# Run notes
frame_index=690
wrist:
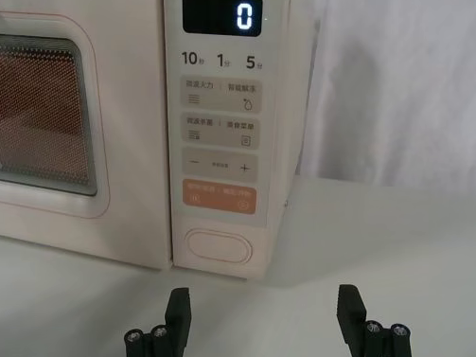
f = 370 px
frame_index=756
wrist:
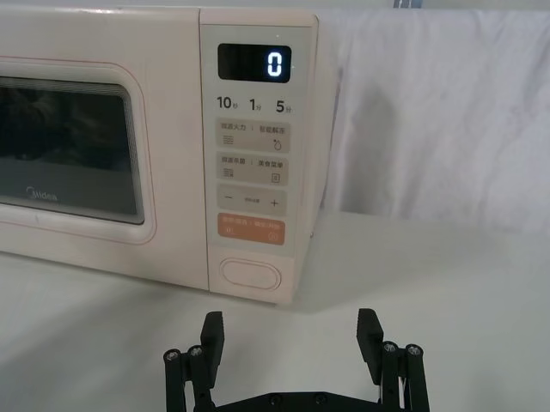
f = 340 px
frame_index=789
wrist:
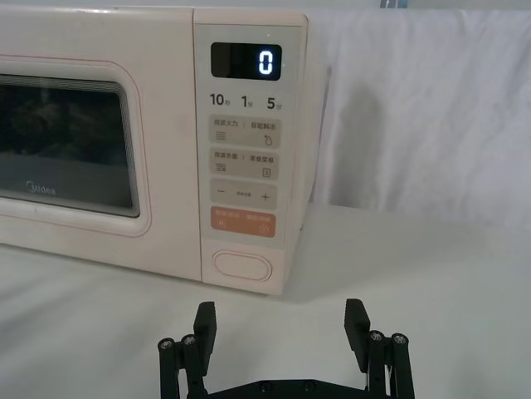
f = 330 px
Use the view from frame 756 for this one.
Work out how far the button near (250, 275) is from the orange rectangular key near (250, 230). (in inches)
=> 1.8 inches
